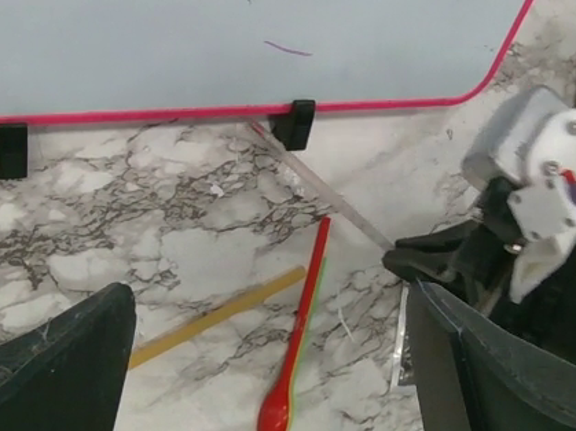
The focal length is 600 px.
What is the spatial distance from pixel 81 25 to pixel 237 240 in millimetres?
149

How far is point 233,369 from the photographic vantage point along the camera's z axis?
13.78 inches

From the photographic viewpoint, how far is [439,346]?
0.116m

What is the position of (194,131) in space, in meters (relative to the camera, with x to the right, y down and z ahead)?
(-0.054, -0.049, 0.345)

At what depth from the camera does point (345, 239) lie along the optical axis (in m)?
0.389

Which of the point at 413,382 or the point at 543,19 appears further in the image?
the point at 543,19

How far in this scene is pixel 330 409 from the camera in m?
0.379

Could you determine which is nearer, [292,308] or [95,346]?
[95,346]

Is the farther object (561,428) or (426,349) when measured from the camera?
(426,349)

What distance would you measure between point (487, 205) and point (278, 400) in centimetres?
19.5

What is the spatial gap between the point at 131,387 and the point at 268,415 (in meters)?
0.083

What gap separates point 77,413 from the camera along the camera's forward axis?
10.8cm

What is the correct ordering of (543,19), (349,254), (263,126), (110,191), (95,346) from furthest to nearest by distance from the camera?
(543,19)
(349,254)
(263,126)
(110,191)
(95,346)

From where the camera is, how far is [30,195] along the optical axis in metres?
0.304

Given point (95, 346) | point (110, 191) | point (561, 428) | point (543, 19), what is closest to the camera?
point (561, 428)

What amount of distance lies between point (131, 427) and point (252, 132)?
181mm

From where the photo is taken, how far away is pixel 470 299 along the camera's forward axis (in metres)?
0.260

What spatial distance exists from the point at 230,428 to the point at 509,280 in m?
0.188

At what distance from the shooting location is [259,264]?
1.181ft

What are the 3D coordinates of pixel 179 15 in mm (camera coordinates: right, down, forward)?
(-49, -91, 273)

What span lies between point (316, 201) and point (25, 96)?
180 millimetres

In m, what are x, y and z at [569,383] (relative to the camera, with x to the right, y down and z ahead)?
(0.040, 0.024, 0.083)

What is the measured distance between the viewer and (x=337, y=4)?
30.1 cm
